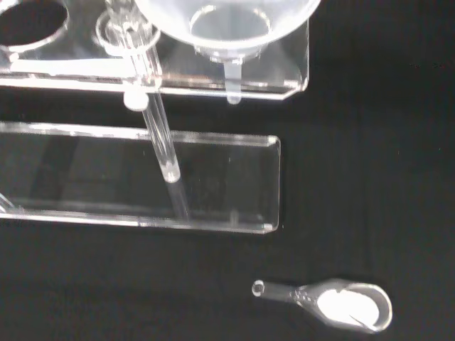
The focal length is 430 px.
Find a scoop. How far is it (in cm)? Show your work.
Pixel: (340, 305)
Endpoints: (252, 286), (391, 312)
Apparent size = sqrt((391 - 252)^2 + (312 - 286)^2) = 141 px
Physical size ≈ 10.7 cm
Distance from the camera = focal length * physical size / apparent size = 430 * 10.7 / 141 = 32.6 cm
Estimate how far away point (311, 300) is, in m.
0.340
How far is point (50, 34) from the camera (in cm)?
24.1
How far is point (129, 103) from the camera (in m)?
0.252
